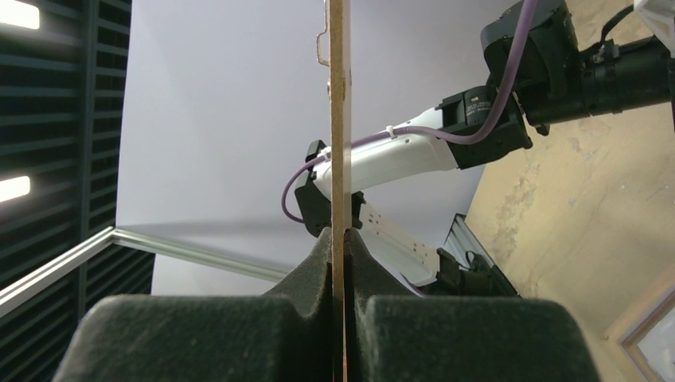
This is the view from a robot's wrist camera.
Q: Work out how far the point at (x=632, y=69) is from the camera's viewpoint. A rough figure will do.
A: 28 centimeters.
Q: Work out how far the point at (x=552, y=43) is from the camera's viewpoint. A rough figure will do.
A: 28 centimeters.
Q: Work out how far the point at (x=370, y=173) is from the camera's viewpoint. A rough figure will do.
A: 43 centimeters.
Q: Work out how far the point at (x=484, y=292) is from the camera's viewpoint. A rough figure will do.
A: 64 centimeters.
Q: Work out how far the point at (x=66, y=244) is from the camera's viewpoint. A rough figure will do.
A: 245 centimeters.
Q: Work out how far the point at (x=368, y=220) is from the camera's viewpoint. A rough figure will do.
A: 53 centimeters.
